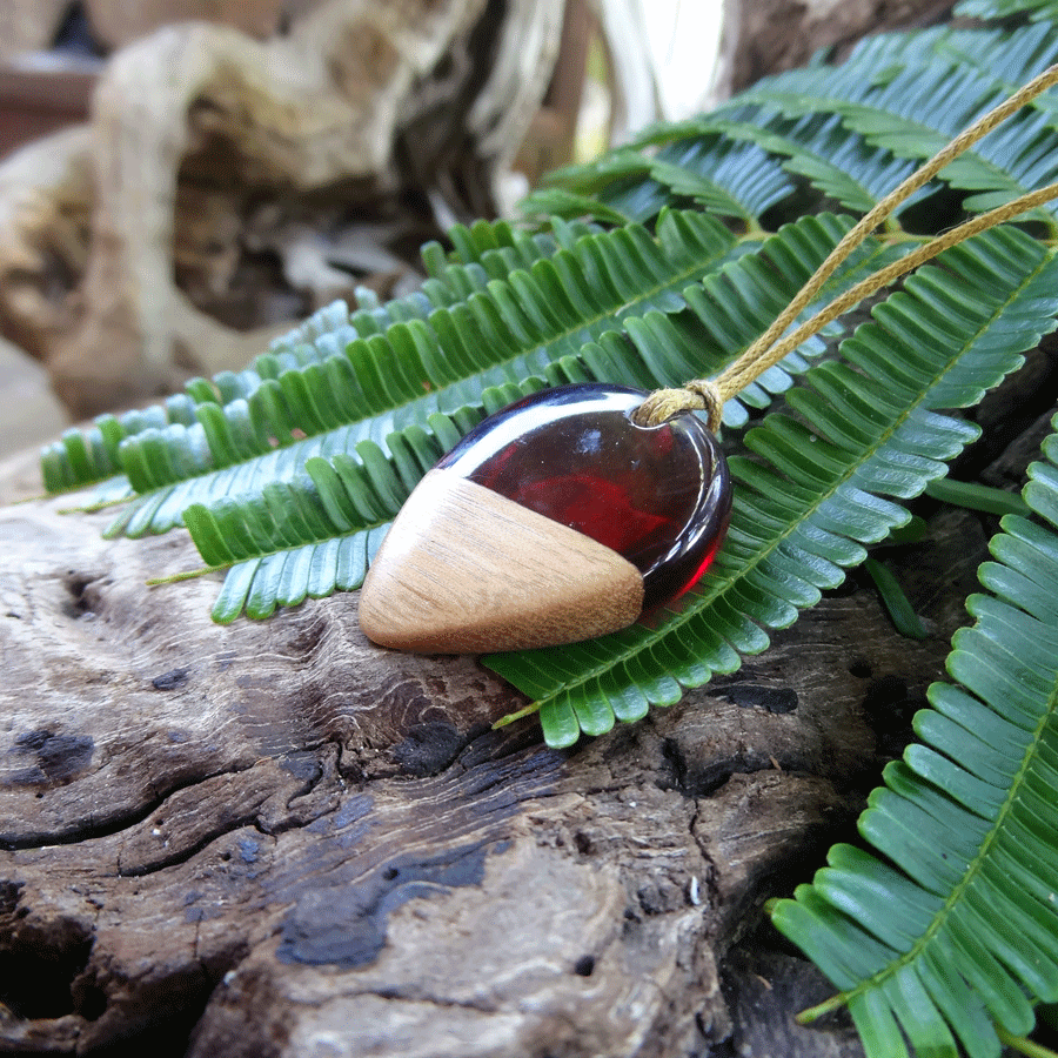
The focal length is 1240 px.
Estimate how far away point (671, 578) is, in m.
0.118
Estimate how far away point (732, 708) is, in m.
0.123
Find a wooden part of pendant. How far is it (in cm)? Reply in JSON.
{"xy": [489, 577], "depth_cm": 11.8}
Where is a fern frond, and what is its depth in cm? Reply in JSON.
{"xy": [604, 357], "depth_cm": 13.6}
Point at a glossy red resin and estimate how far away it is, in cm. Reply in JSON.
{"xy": [609, 477], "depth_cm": 11.9}
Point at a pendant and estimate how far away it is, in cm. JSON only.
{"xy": [550, 528], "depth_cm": 11.8}
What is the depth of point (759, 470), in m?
0.127
